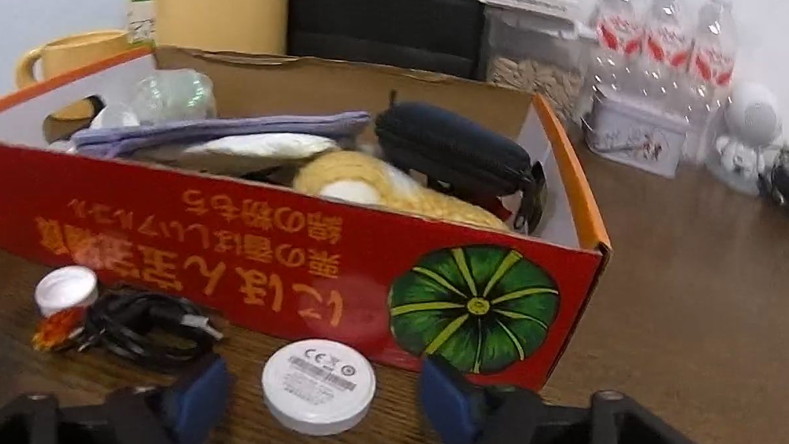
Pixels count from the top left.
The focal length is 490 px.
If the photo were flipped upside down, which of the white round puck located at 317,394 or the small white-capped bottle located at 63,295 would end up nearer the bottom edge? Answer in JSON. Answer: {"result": "the small white-capped bottle"}
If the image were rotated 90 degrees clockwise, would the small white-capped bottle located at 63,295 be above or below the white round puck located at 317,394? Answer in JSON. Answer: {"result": "above"}
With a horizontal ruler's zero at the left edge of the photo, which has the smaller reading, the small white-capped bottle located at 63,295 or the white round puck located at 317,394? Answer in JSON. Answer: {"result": "the small white-capped bottle"}
